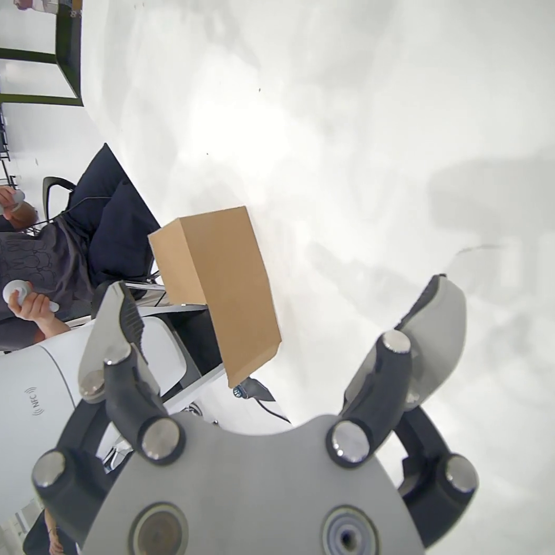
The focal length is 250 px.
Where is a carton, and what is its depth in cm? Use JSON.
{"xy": [222, 284], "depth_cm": 23.8}
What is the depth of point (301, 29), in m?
0.17
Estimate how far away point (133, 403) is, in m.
0.07
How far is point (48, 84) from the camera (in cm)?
218.3
